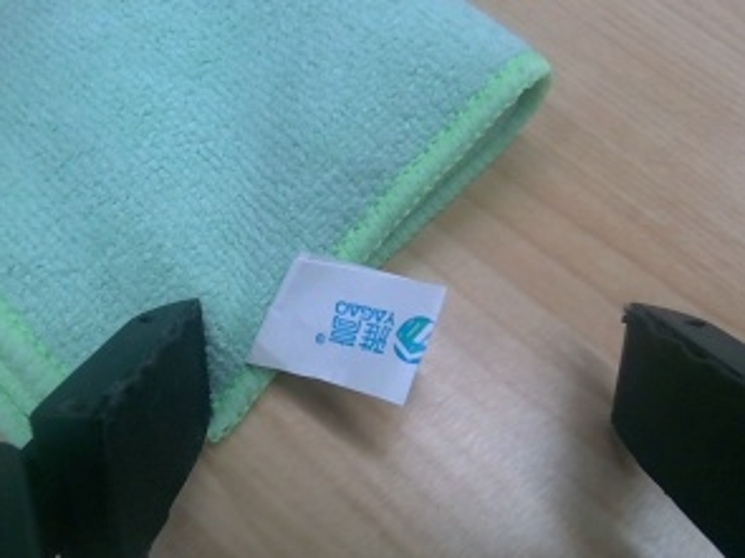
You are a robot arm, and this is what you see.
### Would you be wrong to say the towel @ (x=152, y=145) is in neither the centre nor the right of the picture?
no

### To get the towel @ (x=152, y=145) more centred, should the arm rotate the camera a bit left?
yes

